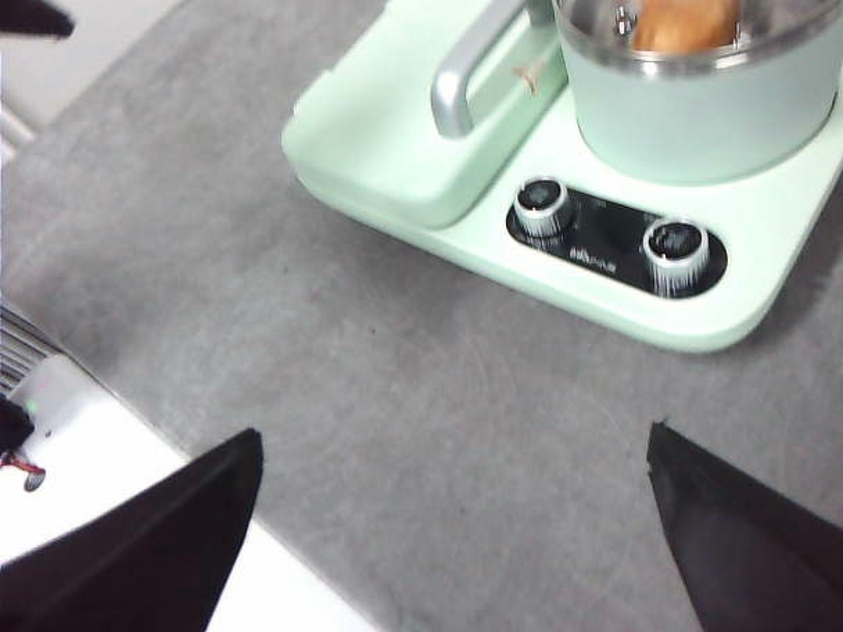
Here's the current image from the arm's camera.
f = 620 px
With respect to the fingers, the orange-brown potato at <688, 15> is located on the right.
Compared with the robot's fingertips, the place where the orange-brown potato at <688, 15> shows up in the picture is higher.
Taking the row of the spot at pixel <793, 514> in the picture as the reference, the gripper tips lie above it.
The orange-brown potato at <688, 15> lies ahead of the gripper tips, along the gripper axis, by 25.5 cm.
